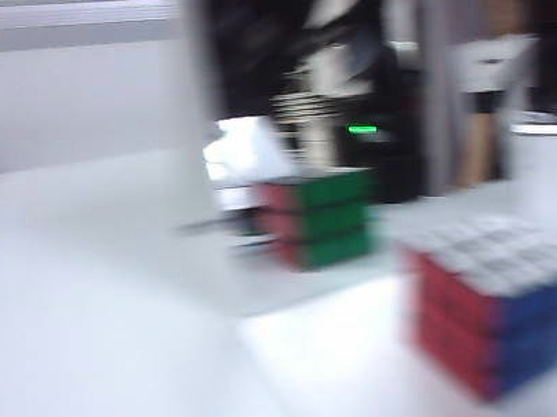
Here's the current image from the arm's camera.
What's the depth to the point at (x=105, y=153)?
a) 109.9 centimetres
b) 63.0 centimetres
b) 63.0 centimetres

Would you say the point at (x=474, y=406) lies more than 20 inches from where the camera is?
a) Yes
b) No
b) No

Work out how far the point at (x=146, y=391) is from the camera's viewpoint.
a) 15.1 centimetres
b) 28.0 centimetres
b) 28.0 centimetres

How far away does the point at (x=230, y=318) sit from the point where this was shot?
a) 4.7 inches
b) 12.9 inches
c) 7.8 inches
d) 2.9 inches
b) 12.9 inches

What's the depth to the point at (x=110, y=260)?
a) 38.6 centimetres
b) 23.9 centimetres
a) 38.6 centimetres

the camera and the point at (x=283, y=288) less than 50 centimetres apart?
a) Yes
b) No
a) Yes

